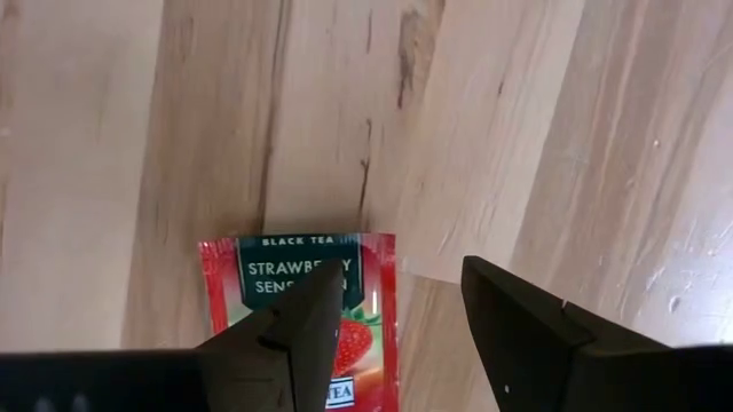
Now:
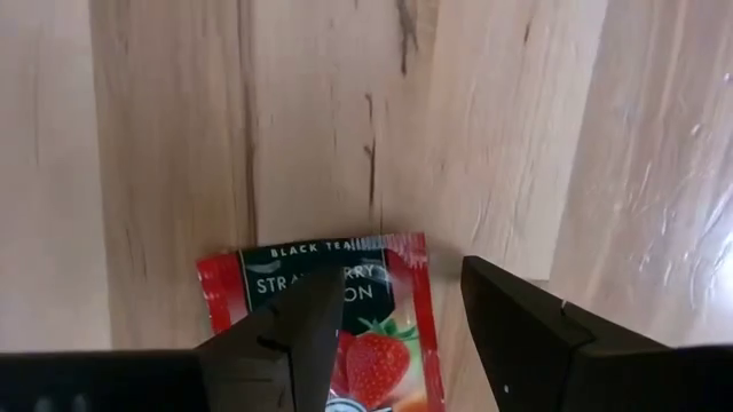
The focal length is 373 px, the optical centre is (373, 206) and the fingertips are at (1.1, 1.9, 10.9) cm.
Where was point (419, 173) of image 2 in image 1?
[402, 188]
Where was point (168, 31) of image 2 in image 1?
[219, 48]
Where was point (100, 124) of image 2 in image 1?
[152, 115]
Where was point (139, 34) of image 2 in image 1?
[196, 48]
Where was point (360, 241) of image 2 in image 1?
[343, 237]
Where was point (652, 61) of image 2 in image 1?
[597, 124]
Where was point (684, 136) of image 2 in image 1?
[620, 187]
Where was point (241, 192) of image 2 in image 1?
[255, 184]
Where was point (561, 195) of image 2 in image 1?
[517, 223]
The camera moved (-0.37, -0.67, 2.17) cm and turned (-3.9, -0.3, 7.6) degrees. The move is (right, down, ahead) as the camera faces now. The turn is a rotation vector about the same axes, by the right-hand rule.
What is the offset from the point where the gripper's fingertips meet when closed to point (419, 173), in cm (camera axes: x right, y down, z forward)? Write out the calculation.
In image 1: (402, 188)
Lens distortion: small
With the camera's turn undone = (402, 188) rotated by (3.9, 0.3, -7.6) degrees = (400, 159)
Disparity in x = 400 - 419 = -19 px
Pixels from centre = 400 - 373 = 27 px
Depth = (focal length · move right - pixels from centre · move ahead) / disparity = (373 · (-0.37) - 27 · 2.17) / (-19) = (-138.01 - 58.59) / (-19) = -196.6 / (-19) = 10.3 cm
Right of the camera = (x - centre x) · depth / focal length = (419 - 373) · 10.3 / 373 = 1.3 cm
Down from the camera = (y - centre y) · depth / focal length = (173 - 206) · 10.3 / 373 = -0.9 cm
From the fingertips = (right, down, depth) - fingertips = (1.3, -0.9, 10.3) - (1.1, 1.9, 10.9) = (0.2, -2.8, -0.6) cm
Is that point where the fingertips would close? no
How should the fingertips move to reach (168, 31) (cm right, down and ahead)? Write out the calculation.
In image 1: (219, 48)
Lens distortion: small
With the camera's turn undone = (219, 48) rotated by (3.9, 0.3, -7.6) degrees = (195, 40)
Disparity in x = 195 - 168 = 27 px
Pixels from centre = 195 - 373 = -178 px
Depth = (focal length · move right - pixels from centre · move ahead) / disparity = (373 · (-0.37) - (-178) · 2.17) / 27 = (-138.01 - (-386.26)) / 27 = 248.25 / 27 = 9.2 cm
Right of the camera = (x - centre x) · depth / focal length = (168 - 373) · 9.2 / 373 = -5.1 cm
Down from the camera = (y - centre y) · depth / focal length = (31 - 206) · 9.2 / 373 = -4.3 cm
From the fingertips = (right, down, depth) - fingertips = (-5.1, -4.3, 9.2) - (1.1, 1.9, 10.9) = (-6.2, -6.2, -1.7) cm
Is that point where the fingertips would close? no
